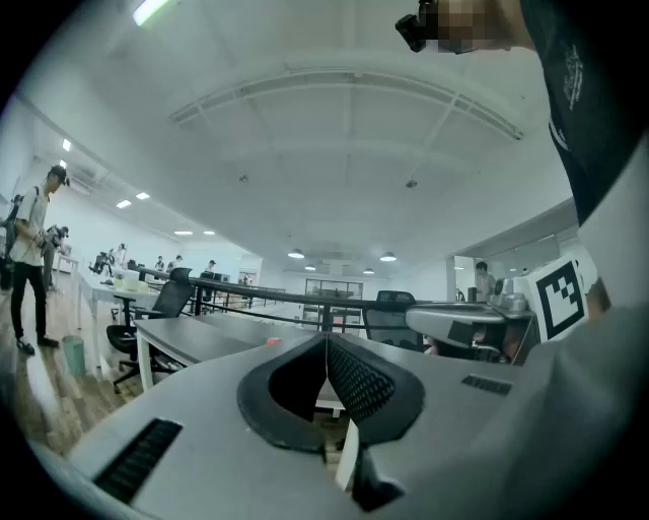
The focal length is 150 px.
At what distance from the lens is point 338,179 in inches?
126.76

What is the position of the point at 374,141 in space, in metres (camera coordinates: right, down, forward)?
(0.849, -2.054, 2.214)

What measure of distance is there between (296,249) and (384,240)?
3.178 meters

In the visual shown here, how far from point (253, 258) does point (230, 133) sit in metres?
4.165

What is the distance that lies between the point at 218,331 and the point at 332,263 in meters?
5.710

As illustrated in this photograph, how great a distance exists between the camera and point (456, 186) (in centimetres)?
261.3

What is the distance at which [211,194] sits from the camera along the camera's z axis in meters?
2.792

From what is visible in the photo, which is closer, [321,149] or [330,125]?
[330,125]

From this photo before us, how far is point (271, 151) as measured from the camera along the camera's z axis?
2.582 m

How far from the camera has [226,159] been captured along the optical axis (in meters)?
2.658

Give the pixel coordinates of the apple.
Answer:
(272, 341)

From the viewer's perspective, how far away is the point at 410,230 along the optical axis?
4600 millimetres

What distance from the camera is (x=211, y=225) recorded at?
3058 mm

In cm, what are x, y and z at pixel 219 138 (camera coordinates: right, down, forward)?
(-203.5, -231.9, 212.3)

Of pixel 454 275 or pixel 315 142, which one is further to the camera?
pixel 454 275

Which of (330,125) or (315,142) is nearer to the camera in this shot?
(330,125)

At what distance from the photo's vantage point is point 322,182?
3.364m

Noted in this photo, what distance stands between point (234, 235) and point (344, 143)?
3.551 metres
